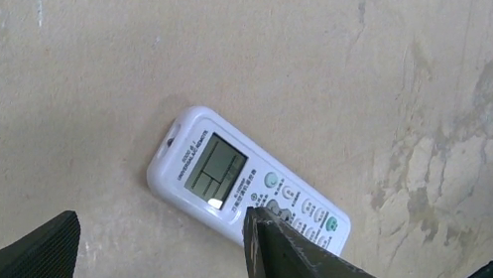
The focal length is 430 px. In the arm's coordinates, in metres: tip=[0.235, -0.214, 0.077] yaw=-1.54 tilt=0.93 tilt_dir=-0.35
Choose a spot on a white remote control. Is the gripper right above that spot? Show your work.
White remote control: at (213, 174)
Going straight down, the gripper lands at: (111, 192)
Offset right in the image ≈ 0.045 m
Offset up in the image ≈ 0.009 m
Image right, in the arm's axes = (cos(yaw), sin(yaw)) = (cos(-1.54), sin(-1.54)) = (0.031, -1.000)
Image up, in the arm's axes = (-sin(yaw), cos(yaw)) = (1.000, 0.031)
Move = offset right × image right + offset up × image up = 0.045 × (0.031, -1.000) + 0.009 × (1.000, 0.031) = (0.010, -0.045) m
New position = tip + move = (0.235, -0.214) + (0.010, -0.045) = (0.245, -0.259) m
Length of the move = √(0.010² + (-0.045)²) = 0.046 m
Lined up (within 0.02 m)? 0.046 ≥ 0.02, so no
